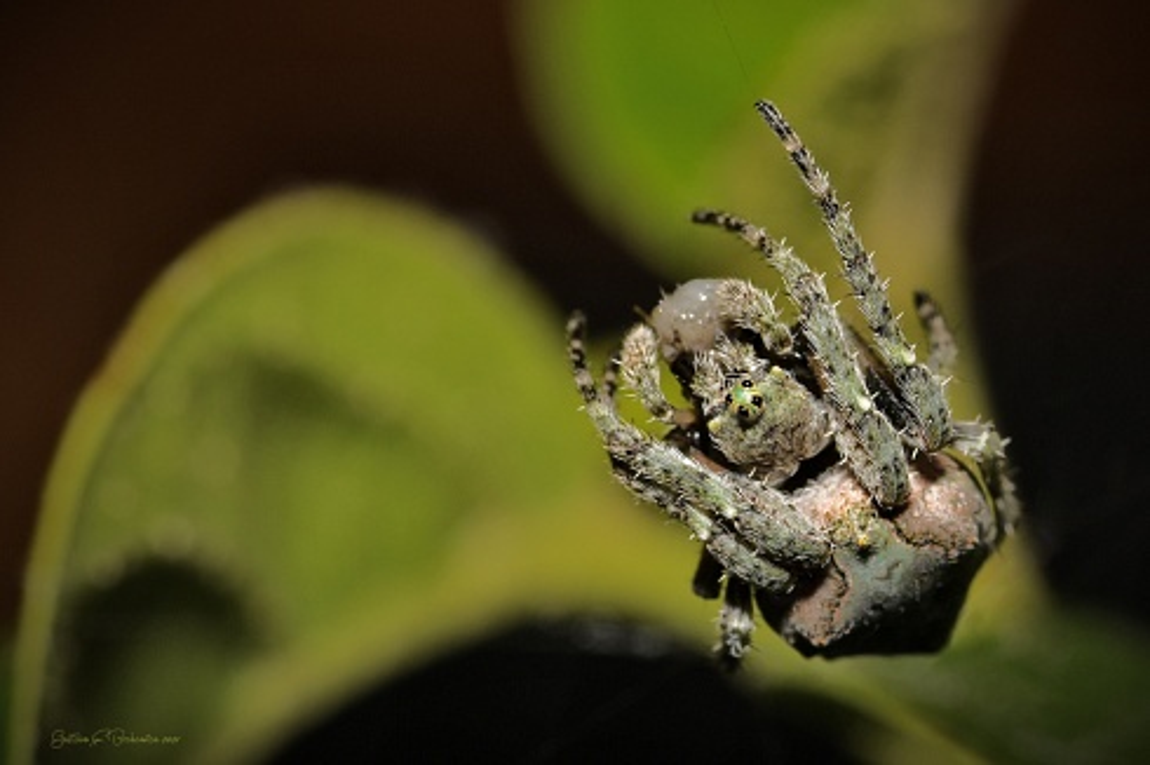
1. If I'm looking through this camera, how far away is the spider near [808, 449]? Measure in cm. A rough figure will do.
7 cm.
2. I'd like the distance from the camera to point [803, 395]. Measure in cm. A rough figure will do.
6 cm.
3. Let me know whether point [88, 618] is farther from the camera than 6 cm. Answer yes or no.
Yes.
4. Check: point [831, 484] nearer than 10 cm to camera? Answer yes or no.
Yes.
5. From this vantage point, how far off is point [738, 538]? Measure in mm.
66 mm.
